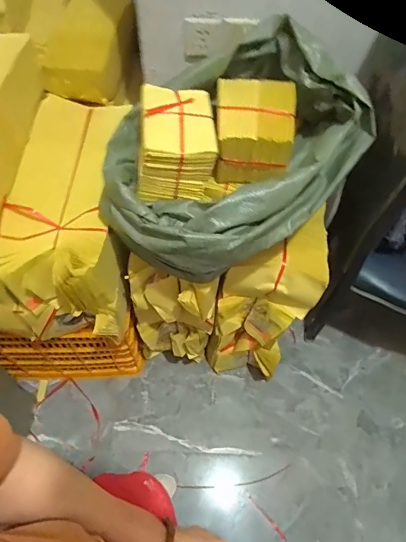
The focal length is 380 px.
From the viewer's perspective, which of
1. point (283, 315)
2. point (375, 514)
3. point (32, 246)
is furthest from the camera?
point (375, 514)

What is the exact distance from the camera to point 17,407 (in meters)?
1.32

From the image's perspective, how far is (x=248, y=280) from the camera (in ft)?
3.11

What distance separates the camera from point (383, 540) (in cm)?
118.7

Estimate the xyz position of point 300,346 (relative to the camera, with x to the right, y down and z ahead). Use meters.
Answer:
(0.384, 0.297, 1.506)

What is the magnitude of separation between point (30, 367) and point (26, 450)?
107.9cm

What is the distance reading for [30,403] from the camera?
1.35 m

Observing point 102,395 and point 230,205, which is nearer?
point 230,205

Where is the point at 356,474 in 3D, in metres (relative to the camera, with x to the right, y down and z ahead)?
(0.515, 0.681, 1.279)

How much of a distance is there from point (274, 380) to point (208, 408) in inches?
11.17

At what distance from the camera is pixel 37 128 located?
3.181 feet

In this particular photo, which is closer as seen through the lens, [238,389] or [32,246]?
[32,246]

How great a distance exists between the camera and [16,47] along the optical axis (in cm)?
88.6

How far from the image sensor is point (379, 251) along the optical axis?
3.603 ft

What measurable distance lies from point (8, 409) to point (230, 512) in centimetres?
81.1

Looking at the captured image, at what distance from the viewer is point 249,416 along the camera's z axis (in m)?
1.36

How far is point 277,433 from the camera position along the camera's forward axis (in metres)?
1.33

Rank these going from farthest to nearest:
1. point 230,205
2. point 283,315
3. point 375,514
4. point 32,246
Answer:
point 375,514 → point 283,315 → point 32,246 → point 230,205

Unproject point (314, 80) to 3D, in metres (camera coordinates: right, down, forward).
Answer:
(0.217, -0.371, 0.746)

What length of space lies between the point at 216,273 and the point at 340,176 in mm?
316

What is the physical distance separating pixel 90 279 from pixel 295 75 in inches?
22.84

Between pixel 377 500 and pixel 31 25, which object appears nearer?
pixel 31 25

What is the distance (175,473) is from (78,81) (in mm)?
1248
